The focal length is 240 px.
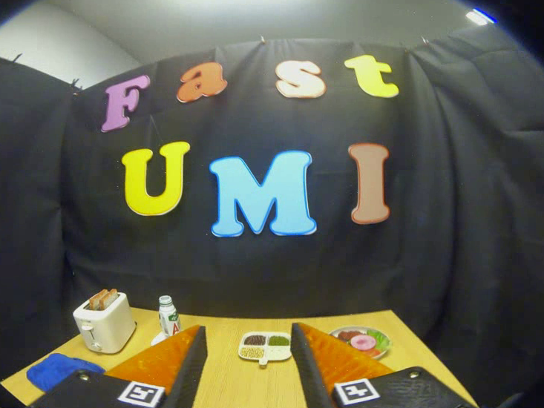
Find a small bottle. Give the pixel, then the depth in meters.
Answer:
[168, 315], 0.581 meters

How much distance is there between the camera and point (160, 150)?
3.028ft

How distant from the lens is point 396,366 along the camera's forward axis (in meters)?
0.44

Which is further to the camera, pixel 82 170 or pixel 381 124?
pixel 82 170

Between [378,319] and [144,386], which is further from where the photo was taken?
[378,319]

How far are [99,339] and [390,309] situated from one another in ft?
3.45

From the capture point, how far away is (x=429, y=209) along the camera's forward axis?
826 mm

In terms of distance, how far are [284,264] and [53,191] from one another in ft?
4.19

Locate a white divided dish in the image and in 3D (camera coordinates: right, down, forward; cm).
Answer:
(266, 346), at (-0.6, 48.1, 60.3)

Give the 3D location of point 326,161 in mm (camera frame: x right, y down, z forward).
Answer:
(199, -181, 867)

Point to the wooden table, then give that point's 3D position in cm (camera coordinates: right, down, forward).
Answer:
(250, 390), at (-3.6, 50.3, 41.1)

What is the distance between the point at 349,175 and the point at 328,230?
242 millimetres

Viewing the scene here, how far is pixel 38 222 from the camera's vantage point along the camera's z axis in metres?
0.81

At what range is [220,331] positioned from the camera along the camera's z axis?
0.72 metres

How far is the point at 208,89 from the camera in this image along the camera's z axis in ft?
3.04

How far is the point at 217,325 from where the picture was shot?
2.538 ft

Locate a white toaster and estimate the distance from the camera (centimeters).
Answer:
(105, 323), 48.8 centimeters

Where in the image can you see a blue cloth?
(59,370)

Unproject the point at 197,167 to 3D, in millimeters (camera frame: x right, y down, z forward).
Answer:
(-285, -169, 904)

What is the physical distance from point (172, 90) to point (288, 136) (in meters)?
0.60

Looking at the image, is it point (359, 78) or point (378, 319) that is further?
point (359, 78)

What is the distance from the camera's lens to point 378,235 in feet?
2.75
